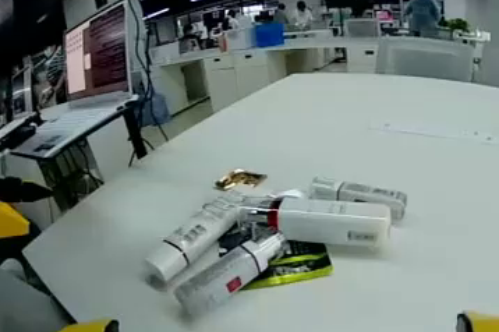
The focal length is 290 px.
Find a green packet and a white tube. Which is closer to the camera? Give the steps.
Green packet: at (304, 261), depth: about 29.3 cm
White tube: at (213, 285), depth: about 24.8 cm
Comparison: 24.8 < 29.3
Closer: white tube
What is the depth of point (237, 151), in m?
0.559
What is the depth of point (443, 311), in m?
0.217
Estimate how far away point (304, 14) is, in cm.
432.7
